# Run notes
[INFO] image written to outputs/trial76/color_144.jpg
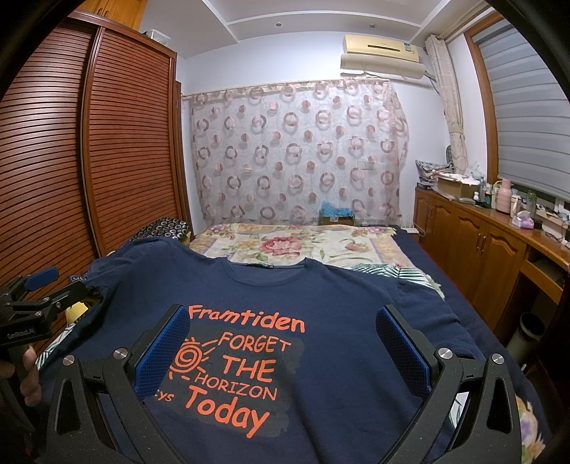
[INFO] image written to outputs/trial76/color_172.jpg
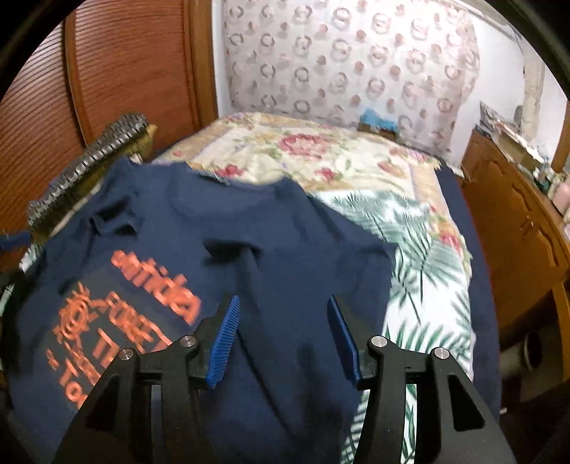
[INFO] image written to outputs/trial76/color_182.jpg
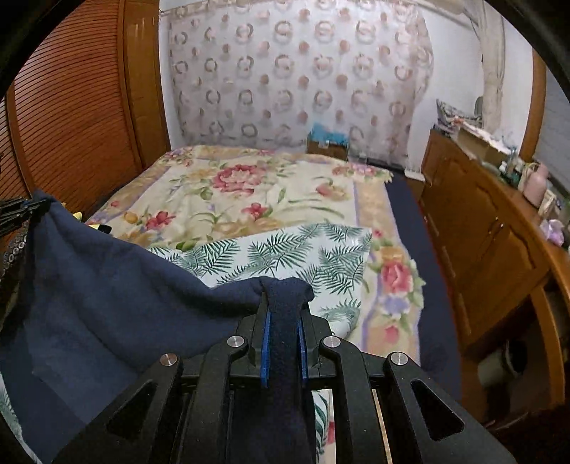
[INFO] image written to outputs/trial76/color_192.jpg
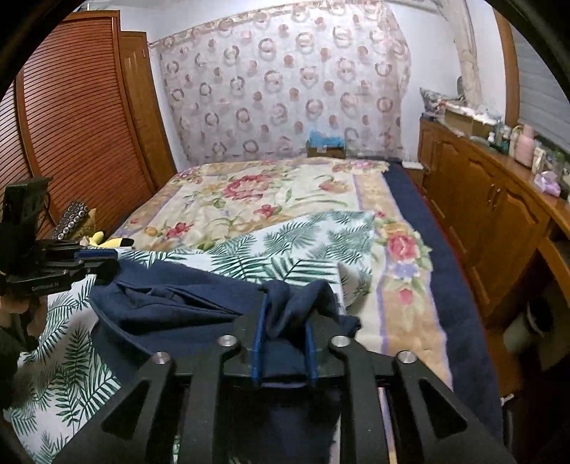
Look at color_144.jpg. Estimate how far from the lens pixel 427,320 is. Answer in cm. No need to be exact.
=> Its depth is about 26 centimetres.
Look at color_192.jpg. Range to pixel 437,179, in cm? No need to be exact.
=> Close to 129 centimetres.
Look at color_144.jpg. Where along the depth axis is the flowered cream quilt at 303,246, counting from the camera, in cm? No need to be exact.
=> Roughly 125 centimetres.
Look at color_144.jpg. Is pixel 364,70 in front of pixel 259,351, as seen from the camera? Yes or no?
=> no
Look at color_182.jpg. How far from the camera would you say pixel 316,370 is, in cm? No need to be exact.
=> That's 7 centimetres.
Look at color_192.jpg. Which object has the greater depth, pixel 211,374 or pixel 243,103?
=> Pixel 243,103 is farther.
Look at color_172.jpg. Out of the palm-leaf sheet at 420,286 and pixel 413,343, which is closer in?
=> Pixel 413,343 is in front.
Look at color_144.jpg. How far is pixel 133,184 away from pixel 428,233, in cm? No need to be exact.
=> Close to 220 centimetres.
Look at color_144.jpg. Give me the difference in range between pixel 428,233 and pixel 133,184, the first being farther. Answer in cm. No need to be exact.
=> Looks like 79 centimetres.
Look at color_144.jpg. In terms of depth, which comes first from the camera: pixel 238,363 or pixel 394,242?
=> Pixel 238,363 is nearer.
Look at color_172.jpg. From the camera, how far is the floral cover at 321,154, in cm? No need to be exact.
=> The camera is 86 centimetres from the floral cover at 321,154.
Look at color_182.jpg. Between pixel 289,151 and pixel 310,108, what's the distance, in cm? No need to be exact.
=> Roughly 42 centimetres in a straight line.
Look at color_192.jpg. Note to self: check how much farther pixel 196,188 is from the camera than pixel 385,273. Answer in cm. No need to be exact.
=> Pixel 196,188 sits 59 centimetres further back.
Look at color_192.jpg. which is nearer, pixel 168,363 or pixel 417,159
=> That's pixel 168,363.
